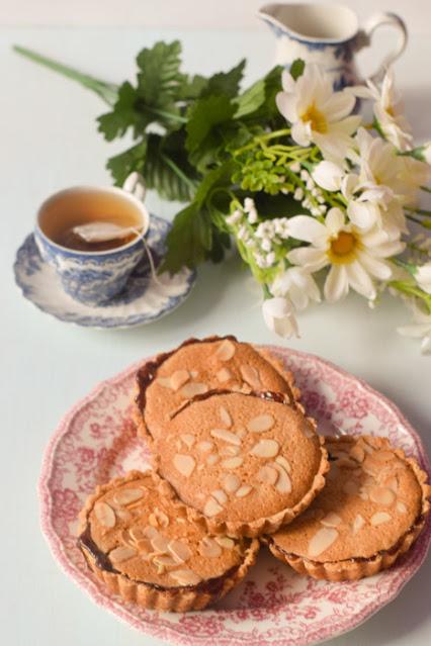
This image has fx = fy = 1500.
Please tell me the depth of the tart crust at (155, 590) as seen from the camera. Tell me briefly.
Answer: Its depth is about 0.887 m.
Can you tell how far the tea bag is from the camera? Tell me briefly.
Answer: The camera is 1.107 m from the tea bag.
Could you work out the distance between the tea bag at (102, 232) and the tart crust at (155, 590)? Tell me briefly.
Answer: About 0.319 m.
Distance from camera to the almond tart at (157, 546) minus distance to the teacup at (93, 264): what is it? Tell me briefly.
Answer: Around -0.163 m, I think.
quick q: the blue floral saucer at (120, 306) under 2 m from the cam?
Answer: Yes
